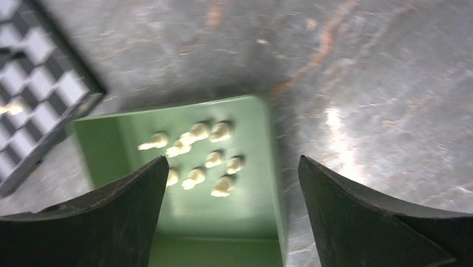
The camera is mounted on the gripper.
The sideways correction needed to align the end effector with the green tray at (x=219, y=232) is 18 mm to the left.
Straight-line range from the fingertips to the black-and-white checked chessboard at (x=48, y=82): 286 mm.
The green tray is at a depth of 305 mm.
